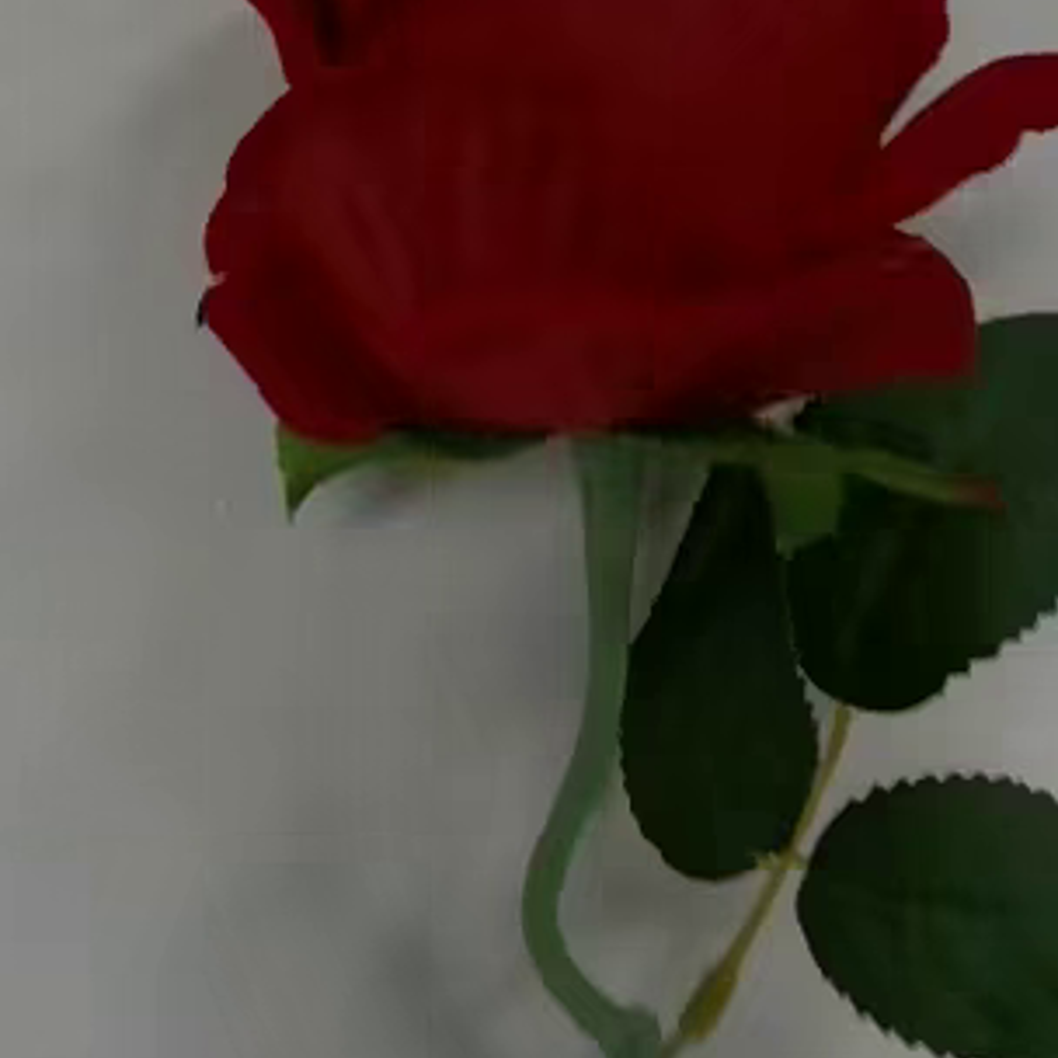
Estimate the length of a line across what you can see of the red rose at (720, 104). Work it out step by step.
Physical span ≈ 7.0 cm
Edges: (288, 74), (1045, 128)
Apparent span = √((1045 - 288)² + (128 - 74)²) = 759 px
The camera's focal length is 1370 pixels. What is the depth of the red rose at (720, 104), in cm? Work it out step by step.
Distance = focal length · physical span / apparent span = 1370 · 7.0 / 759 = 12.6 cm
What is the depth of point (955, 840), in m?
0.162
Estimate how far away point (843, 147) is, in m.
0.120
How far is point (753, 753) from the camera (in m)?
0.169
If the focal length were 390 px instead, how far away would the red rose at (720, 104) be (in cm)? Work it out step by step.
Distance = focal length · physical span / apparent span = 390 · 7.0 / 759 = 3.6 cm
